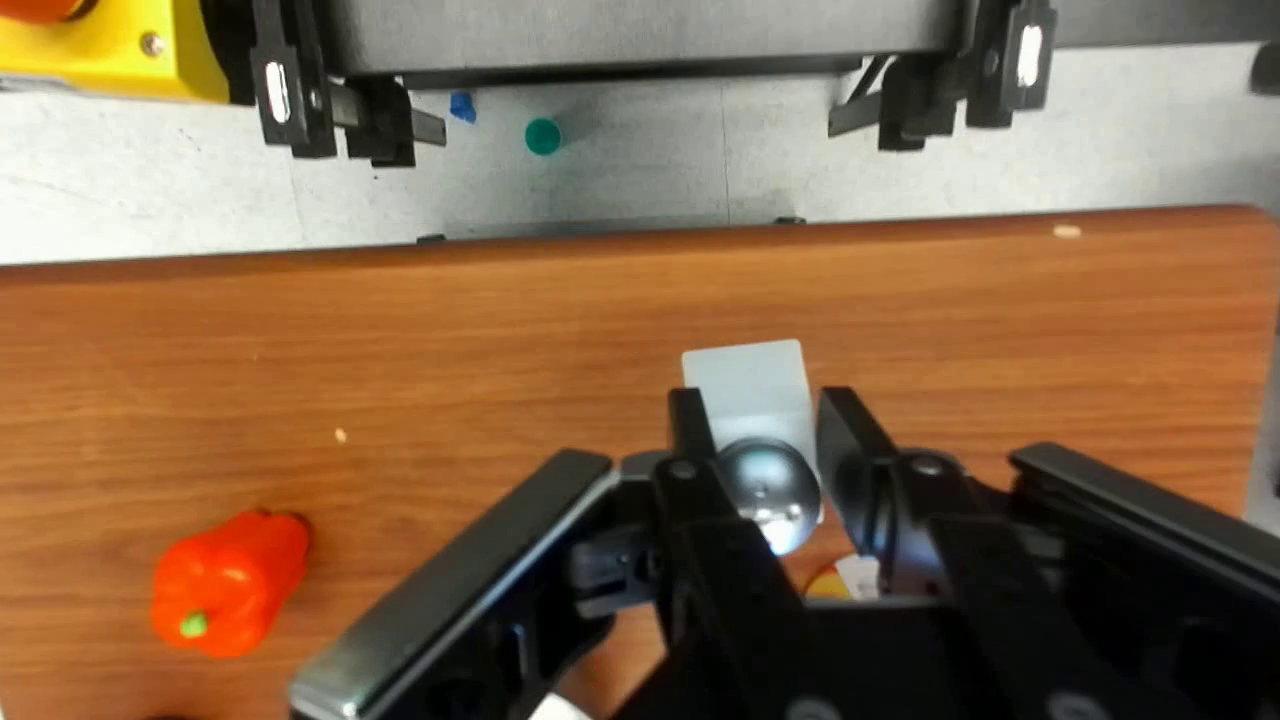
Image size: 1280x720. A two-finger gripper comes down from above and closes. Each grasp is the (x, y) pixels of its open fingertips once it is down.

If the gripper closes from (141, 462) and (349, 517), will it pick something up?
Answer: No

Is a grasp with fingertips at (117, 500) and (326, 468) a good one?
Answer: No

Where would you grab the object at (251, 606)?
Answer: [[137, 548], [341, 585]]

